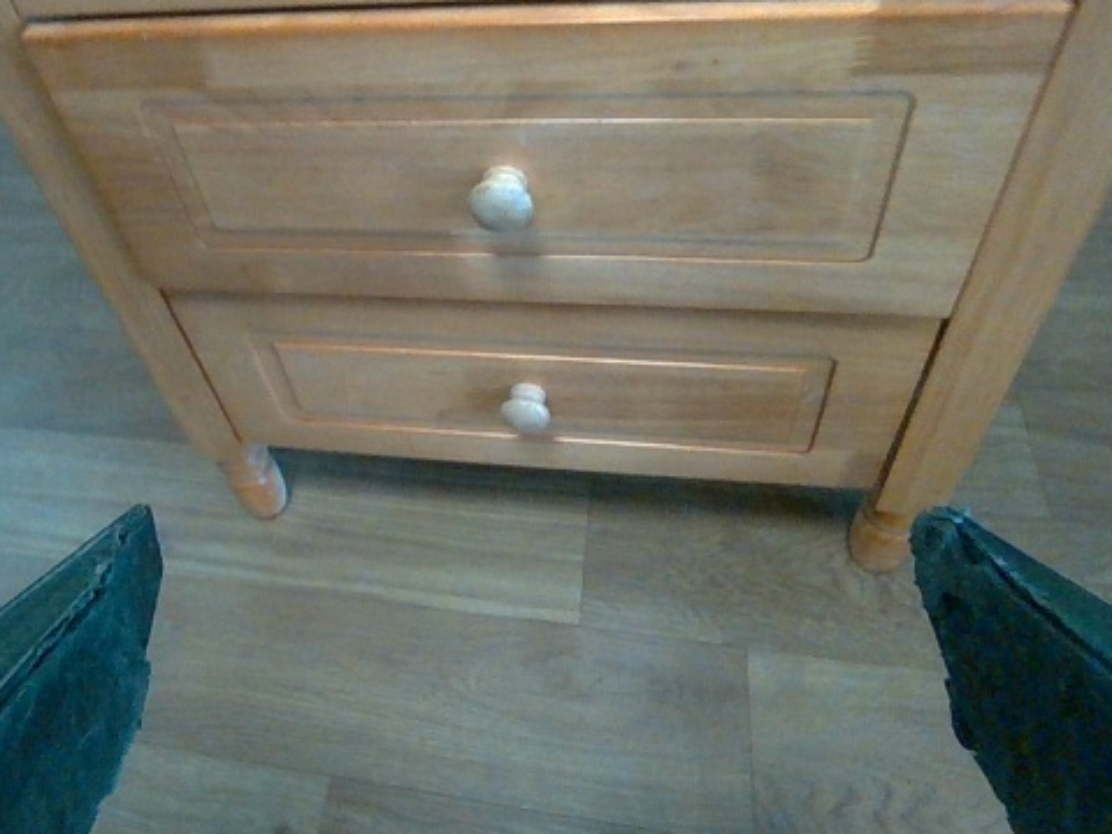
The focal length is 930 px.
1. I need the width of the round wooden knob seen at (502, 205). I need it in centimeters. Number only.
2.4
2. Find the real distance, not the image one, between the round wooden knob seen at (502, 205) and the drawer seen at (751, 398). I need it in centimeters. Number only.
18.8
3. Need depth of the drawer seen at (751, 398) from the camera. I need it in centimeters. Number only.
46.5
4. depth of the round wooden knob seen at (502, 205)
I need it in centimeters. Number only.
36.2
